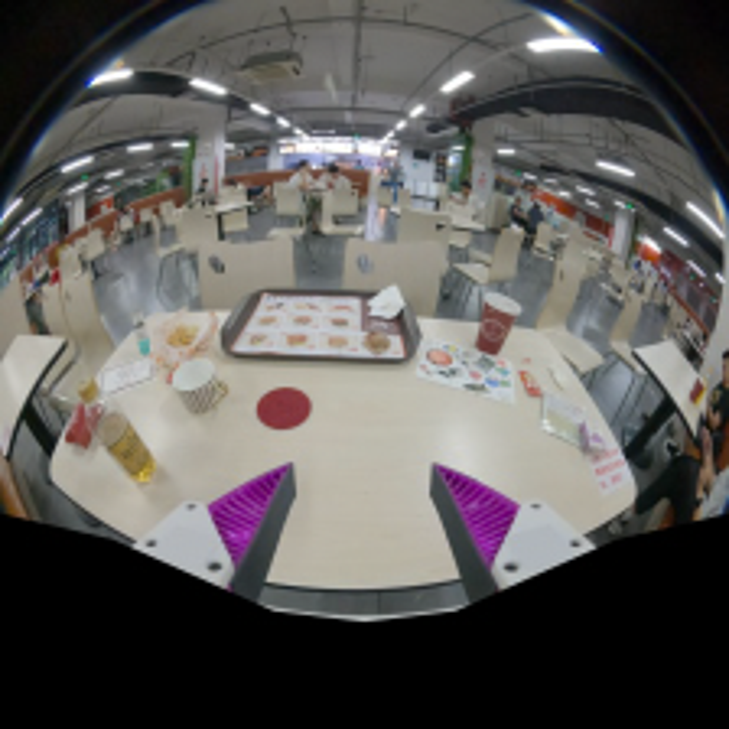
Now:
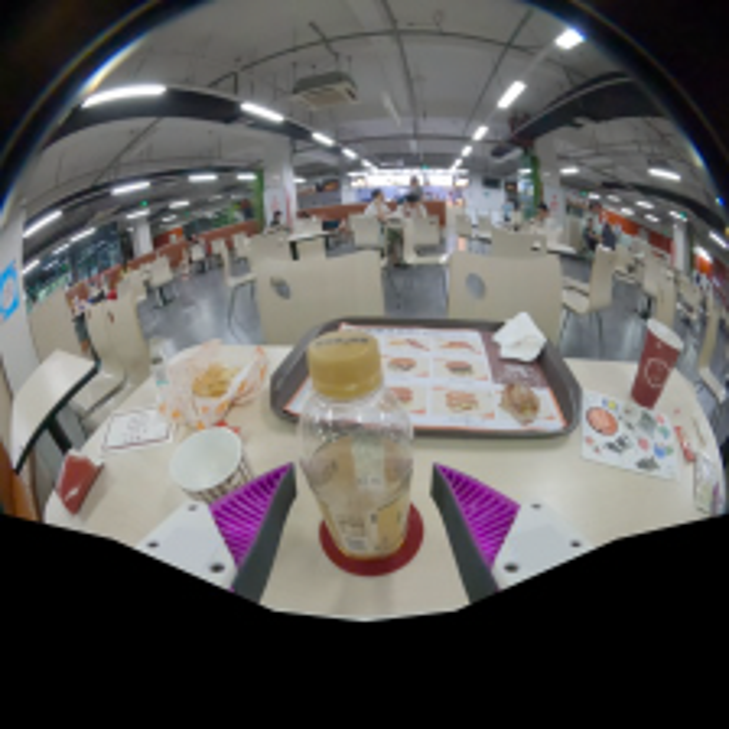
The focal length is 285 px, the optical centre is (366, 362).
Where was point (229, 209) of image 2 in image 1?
[158, 177]
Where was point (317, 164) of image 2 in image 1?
[249, 131]
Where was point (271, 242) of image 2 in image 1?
[200, 214]
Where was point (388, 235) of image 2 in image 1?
[309, 204]
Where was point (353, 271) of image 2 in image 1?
[272, 252]
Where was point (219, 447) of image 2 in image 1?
[199, 369]
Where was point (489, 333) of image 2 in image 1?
[366, 299]
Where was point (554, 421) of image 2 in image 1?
[398, 354]
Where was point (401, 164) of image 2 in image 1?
[333, 132]
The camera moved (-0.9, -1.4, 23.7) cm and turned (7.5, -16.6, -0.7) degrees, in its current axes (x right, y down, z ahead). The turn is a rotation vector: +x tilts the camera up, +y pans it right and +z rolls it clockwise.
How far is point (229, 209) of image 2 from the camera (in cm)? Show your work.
Match in image 1: (158, 177)
Lens distortion: too large to triangulate
Estimated depth ~ 615.3 cm
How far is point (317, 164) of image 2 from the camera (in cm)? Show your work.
Match in image 1: (249, 131)
Lens distortion: too large to triangulate
Estimated depth ~ 606.6 cm
